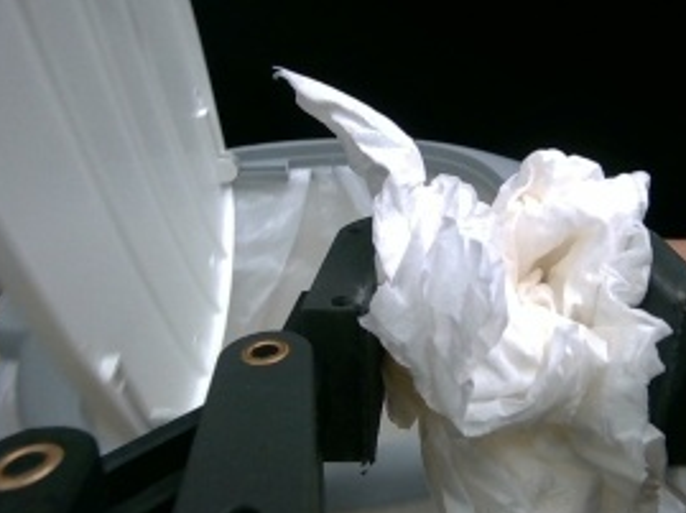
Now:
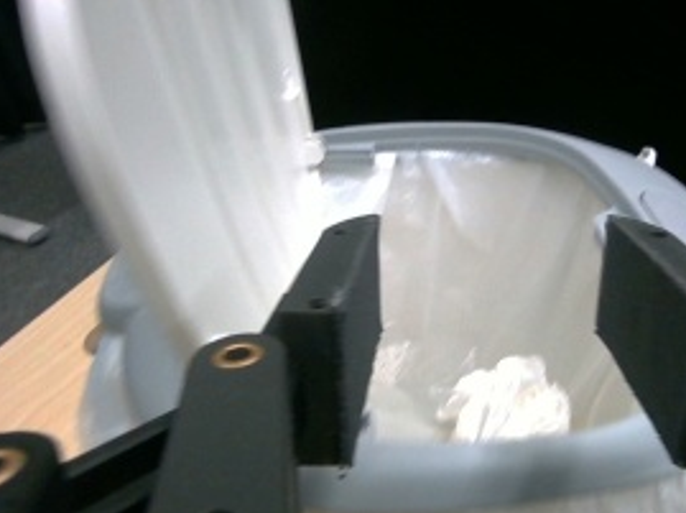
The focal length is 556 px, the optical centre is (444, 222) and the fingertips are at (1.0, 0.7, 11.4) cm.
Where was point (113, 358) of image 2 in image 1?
[7, 384]
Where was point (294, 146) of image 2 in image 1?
[206, 164]
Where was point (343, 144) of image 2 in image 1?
[256, 161]
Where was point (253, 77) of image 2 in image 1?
[156, 96]
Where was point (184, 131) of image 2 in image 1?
[75, 152]
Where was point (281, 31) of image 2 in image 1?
[190, 52]
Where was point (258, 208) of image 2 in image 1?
[165, 228]
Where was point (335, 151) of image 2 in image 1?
[248, 169]
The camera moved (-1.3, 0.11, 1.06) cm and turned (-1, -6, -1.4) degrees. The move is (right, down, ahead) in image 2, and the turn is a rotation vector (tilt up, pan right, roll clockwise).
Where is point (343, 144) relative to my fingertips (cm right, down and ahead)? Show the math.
Same point in image 1: (256, 161)
Lens distortion: small
Without the rotation = (256, 161) rotated by (1, 6, 1.4) degrees = (320, 149)
Disparity in x = 320 − 343 = -23 px
Pixels from centre = 320 − 444 = -124 px
Depth = (focal length × move right − pixels from centre × move ahead) ÷ disparity = (556 × (-1.3) − (-124) × 1.06) ÷ (-23) = (-722.8 − (-131.44)) ÷ (-23) = -591.36 ÷ (-23) = 25.7 cm
Right of the camera = (x − centre x) × depth ÷ focal length = (343 − 444) × 25.7 ÷ 556 = -4.7 cm
Down from the camera = (y − centre y) × depth ÷ focal length = (144 − 222) × 25.7 ÷ 556 = -3.6 cm
Offset = (right, down, depth) − fingertips = (-4.7, -3.6, 25.7) − (1.0, 0.7, 11.4) = (-5.7, -4.3, 14.3) cm
If I closed now, would that point be between the fingertips? no
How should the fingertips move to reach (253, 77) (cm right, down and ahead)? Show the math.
Same point in image 1: (156, 96)
Lens distortion: small
Without the rotation = (156, 96) rotated by (1, 6, 1.4) degrees = (228, 86)
Disparity in x = 228 − 253 = -25 px
Pixels from centre = 228 − 444 = -216 px
Depth = (focal length × move right − pixels from centre × move ahead) ÷ disparity = (556 × (-1.3) − (-216) × 1.06) ÷ (-25) = (-722.8 − (-228.96)) ÷ (-25) = -493.84 ÷ (-25) = 19.8 cm
Right of the camera = (x − centre x) × depth ÷ focal length = (253 − 444) × 19.8 ÷ 556 = -6.8 cm
Down from the camera = (y − centre y) × depth ÷ focal length = (77 − 222) × 19.8 ÷ 556 = -5.2 cm
Offset = (right, down, depth) − fingertips = (-6.8, -5.2, 19.8) − (1.0, 0.7, 11.4) = (-7.8, -5.9, 8.4) cm
If I closed now, would that point be between the fingertips? no
